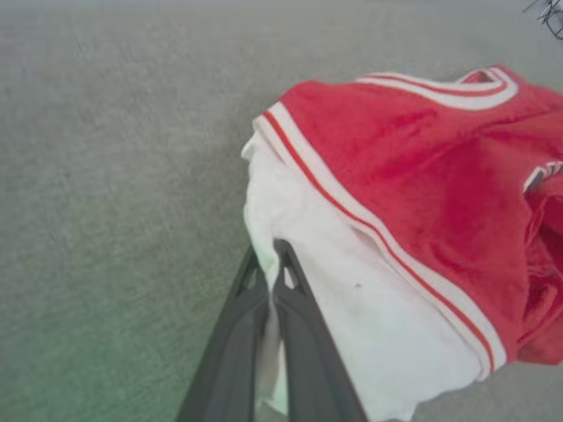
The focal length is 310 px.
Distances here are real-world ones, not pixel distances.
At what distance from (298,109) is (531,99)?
0.15 m

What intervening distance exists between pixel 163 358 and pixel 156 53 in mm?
135

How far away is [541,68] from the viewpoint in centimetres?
37.3

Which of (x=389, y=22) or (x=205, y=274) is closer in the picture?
(x=205, y=274)

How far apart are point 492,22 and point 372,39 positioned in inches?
9.25

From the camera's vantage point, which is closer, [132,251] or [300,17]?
[132,251]

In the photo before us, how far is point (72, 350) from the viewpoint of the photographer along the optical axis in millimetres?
95

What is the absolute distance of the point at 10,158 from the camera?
106mm

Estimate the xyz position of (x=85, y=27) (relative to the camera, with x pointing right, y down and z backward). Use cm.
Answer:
(-8.9, -8.4, -13.7)

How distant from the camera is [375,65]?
218 millimetres

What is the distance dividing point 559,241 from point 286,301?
0.590 feet

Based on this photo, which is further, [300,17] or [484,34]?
[484,34]

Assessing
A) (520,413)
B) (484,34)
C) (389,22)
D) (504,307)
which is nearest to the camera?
(504,307)

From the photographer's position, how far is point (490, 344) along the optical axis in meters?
0.13

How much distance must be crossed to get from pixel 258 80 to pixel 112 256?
114 millimetres

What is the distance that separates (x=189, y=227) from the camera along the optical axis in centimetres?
12.4

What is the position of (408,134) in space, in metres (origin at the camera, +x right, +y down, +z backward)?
(0.063, -0.038, -0.154)

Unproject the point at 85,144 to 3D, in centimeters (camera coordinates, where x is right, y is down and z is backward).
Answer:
(-7.6, -2.6, -11.8)

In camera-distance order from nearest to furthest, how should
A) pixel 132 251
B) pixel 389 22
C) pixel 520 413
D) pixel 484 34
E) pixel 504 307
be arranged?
pixel 132 251 < pixel 504 307 < pixel 520 413 < pixel 389 22 < pixel 484 34

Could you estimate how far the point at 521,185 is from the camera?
143 mm

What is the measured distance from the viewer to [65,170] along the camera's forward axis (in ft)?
0.37

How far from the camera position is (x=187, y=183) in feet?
0.42

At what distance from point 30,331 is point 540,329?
214 millimetres
